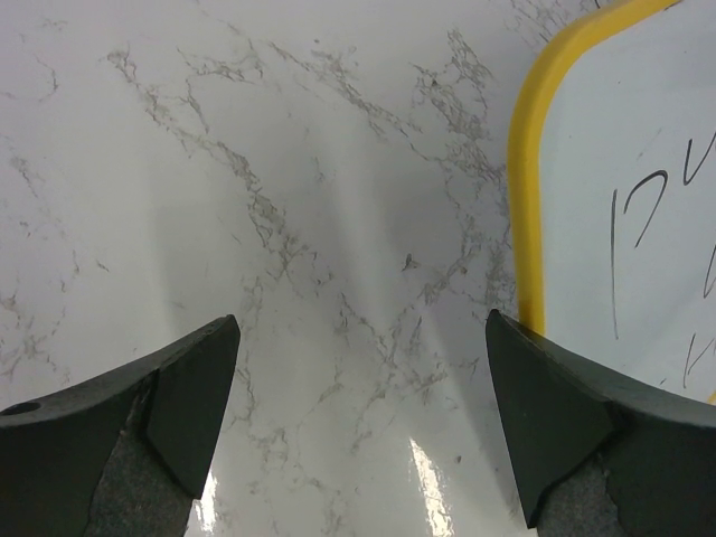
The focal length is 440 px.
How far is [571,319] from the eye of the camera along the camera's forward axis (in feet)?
0.48

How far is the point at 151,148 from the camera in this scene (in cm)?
26.0

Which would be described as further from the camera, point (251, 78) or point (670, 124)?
point (251, 78)

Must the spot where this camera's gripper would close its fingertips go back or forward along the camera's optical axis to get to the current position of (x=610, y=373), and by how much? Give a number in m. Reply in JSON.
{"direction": "back", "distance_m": 0.057}

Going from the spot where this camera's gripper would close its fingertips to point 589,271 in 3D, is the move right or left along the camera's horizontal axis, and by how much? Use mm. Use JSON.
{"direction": "right", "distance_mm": 74}

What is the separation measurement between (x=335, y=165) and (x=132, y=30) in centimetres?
15.1

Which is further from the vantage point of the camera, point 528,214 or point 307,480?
point 307,480

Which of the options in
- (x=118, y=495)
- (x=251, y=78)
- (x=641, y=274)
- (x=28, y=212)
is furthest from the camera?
(x=251, y=78)

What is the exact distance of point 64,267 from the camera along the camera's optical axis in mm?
235

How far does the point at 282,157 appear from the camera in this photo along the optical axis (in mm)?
280

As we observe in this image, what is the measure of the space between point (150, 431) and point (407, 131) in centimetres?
26.5

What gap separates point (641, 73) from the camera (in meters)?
0.11

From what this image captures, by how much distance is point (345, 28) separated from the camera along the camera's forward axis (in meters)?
0.31

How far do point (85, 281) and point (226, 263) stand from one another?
0.07m

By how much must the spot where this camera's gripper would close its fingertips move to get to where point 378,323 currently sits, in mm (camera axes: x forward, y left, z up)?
(125, -10, -15)

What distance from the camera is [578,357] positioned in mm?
102

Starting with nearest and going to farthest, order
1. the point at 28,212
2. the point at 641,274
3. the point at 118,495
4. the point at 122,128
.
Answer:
the point at 118,495
the point at 641,274
the point at 28,212
the point at 122,128

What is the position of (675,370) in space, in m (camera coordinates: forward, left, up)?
(0.230, -0.165, -0.053)

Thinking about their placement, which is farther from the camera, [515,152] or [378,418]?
[378,418]

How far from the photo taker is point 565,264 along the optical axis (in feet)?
0.43

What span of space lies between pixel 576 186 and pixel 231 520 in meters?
0.23

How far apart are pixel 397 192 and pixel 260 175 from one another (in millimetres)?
91

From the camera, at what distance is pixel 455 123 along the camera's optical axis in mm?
319

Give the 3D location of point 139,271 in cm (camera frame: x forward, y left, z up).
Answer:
(24.5, 12.6, -0.1)

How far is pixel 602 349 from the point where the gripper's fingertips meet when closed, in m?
0.10

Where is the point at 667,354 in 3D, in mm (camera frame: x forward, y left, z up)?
(212, -148, -41)

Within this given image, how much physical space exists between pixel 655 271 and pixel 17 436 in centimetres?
19.2
